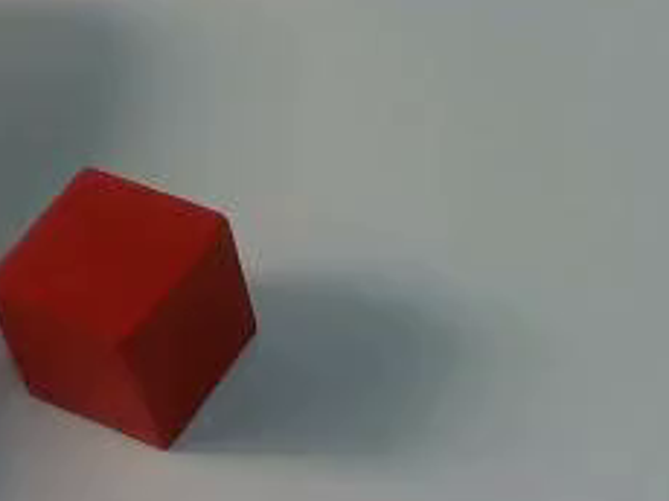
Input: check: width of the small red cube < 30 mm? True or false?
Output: false
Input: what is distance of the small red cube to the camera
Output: 469 mm
